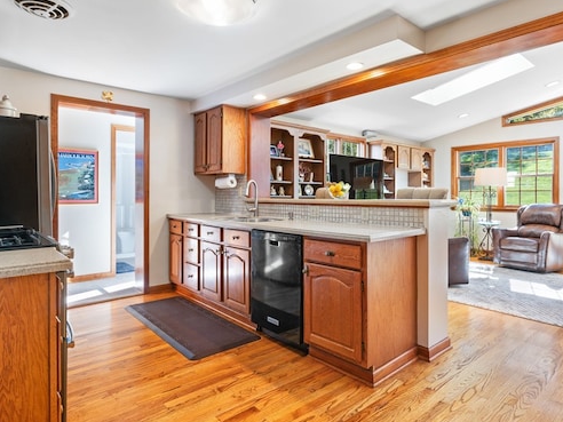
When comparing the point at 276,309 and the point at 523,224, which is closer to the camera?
the point at 276,309

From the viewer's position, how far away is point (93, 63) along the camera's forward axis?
10.7 feet

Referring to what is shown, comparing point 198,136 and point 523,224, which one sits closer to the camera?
point 198,136

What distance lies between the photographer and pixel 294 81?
3.26m

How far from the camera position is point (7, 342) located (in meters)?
1.27

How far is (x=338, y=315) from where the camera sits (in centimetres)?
235

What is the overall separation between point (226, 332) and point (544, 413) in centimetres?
218

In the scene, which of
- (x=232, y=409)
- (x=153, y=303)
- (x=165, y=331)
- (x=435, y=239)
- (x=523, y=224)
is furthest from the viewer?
(x=523, y=224)

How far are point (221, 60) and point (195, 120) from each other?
1529 millimetres

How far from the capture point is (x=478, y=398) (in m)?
2.08

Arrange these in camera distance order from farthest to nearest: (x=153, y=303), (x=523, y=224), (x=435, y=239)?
1. (x=523, y=224)
2. (x=153, y=303)
3. (x=435, y=239)

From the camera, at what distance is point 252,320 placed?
3.12 m

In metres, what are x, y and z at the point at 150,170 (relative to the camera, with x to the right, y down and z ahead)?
(-1.50, -0.46, 4.28)

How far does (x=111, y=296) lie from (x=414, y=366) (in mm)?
3218

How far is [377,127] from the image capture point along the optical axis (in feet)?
21.7

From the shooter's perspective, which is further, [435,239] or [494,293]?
[494,293]

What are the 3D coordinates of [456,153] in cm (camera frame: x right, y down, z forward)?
(357, -117, 749)

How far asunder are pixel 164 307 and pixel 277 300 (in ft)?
4.95

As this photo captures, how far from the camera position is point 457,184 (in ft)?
24.8

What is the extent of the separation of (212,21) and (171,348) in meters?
2.29

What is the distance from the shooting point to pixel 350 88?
10.5 feet

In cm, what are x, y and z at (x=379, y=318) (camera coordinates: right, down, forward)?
(60, 66, 227)

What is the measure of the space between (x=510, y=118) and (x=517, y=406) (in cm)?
617
